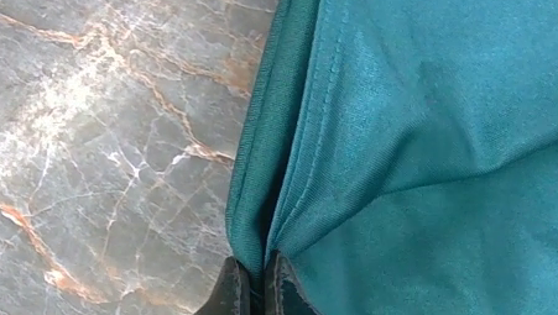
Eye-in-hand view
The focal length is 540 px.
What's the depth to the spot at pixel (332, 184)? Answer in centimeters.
16.9 centimeters
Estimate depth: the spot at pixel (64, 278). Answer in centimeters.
18.0 centimeters
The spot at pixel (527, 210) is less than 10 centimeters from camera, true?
no
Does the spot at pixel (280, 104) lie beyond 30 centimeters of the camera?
no
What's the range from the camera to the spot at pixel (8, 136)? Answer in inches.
6.9 inches
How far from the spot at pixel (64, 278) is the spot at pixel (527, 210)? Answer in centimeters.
16.0 centimeters
